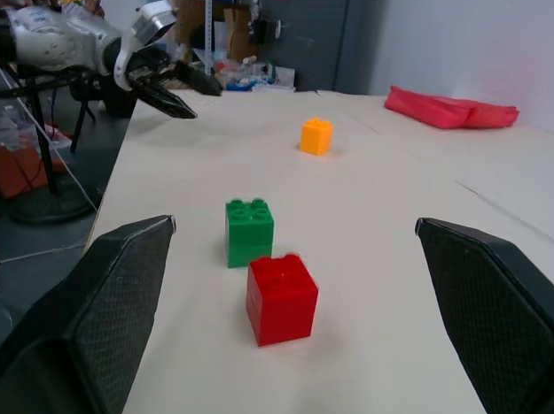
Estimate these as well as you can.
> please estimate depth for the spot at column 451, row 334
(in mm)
Roughly 83 mm.
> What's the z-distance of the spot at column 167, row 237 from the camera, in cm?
Roughly 9.8 cm.
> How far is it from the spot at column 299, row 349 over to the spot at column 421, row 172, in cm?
Roughly 31.2 cm.
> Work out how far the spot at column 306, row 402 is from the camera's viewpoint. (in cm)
Roughly 15.8 cm.
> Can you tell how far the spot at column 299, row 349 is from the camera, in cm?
Roughly 18.4 cm.
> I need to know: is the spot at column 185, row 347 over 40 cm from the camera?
No.
